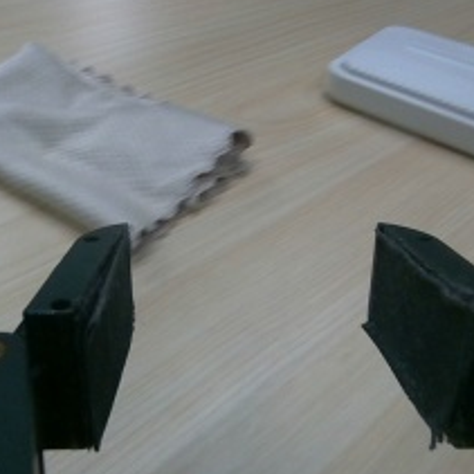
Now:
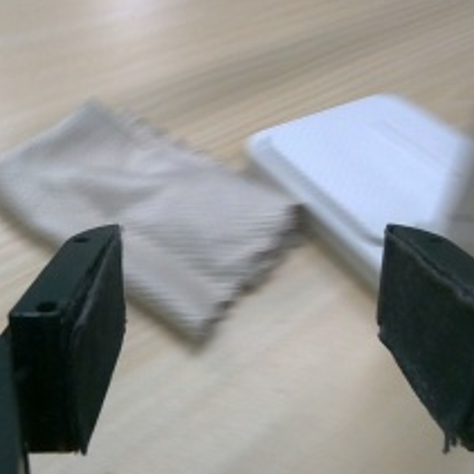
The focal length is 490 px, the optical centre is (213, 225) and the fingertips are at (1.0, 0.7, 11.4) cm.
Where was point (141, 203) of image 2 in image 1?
[80, 133]
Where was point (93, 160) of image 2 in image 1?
[34, 97]
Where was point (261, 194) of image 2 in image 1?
[203, 123]
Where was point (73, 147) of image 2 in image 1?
[14, 85]
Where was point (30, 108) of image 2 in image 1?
out of view
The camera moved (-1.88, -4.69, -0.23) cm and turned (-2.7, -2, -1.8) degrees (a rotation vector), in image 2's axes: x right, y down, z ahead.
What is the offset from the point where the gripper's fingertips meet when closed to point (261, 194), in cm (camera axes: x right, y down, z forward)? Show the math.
In image 1: (203, 123)
Lens distortion: small
Without the rotation = (203, 123) rotated by (2.7, 2, 1.8) degrees = (224, 99)
Disparity in y = 99 - 194 = -95 px
Pixels from centre = 99 - 225 = -126 px
Depth = (focal length * move down - pixels from centre * move ahead) / disparity = (490 * (-4.69) - (-126) * (-0.23)) / (-95) = (-2298.1 - 28.98) / (-95) = -2327.08 / (-95) = 24.5 cm
Right of the camera = (x - centre x) * depth / focal length = (261 - 213) * 24.5 / 490 = 2.4 cm
Down from the camera = (y - centre y) * depth / focal length = (194 - 225) * 24.5 / 490 = -1.6 cm
From the fingertips = (right, down, depth) - fingertips = (2.4, -1.6, 24.5) - (1.0, 0.7, 11.4) = (1.4, -2.3, 13.1) cm
Would closing now pinch that exact spot? no
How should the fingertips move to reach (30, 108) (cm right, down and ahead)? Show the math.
In image 1: out of view, so can't triangulate
Depth: about 30.4 cm
Right of the camera = (x - centre x) * depth / focal length = (30 - 213) * 30.4 / 490 = -11.4 cm
Down from the camera = (y - centre y) * depth / focal length = (108 - 225) * 30.4 / 490 = -7.3 cm
From the fingertips = (right, down, depth) - fingertips = (-11.4, -7.3, 30.4) - (1.0, 0.7, 11.4) = (-12.4, -8.0, 19.0) cm
Would closing now pinch that exact spot? no
